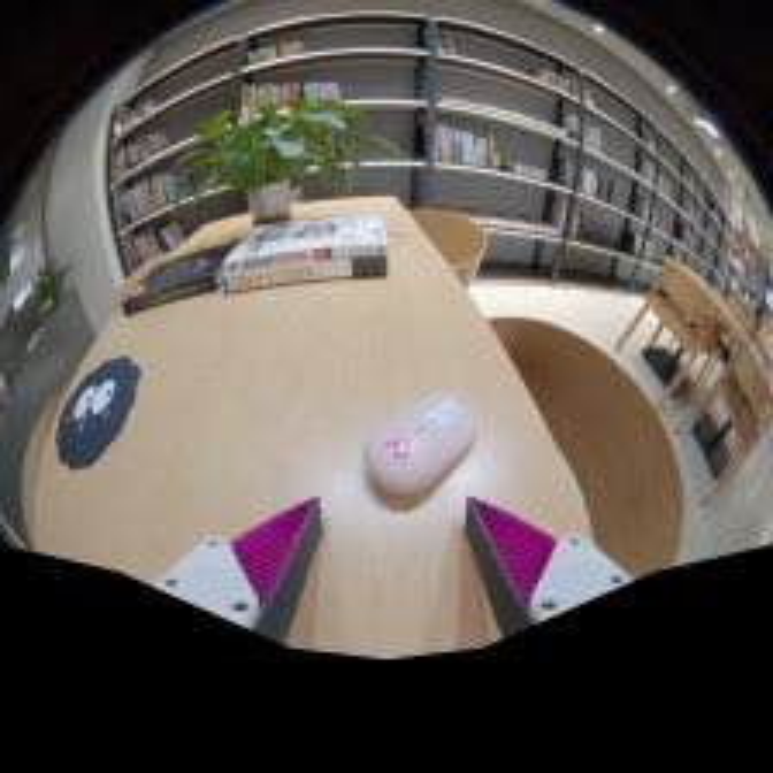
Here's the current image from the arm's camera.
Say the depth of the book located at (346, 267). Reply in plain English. It's 43.0 centimetres away.
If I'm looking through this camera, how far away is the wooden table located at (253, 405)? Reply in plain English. The camera is 27.1 centimetres from the wooden table located at (253, 405).
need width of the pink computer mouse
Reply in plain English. I'd say 5.5 centimetres.
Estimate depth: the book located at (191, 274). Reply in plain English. About 43.5 centimetres from the camera.
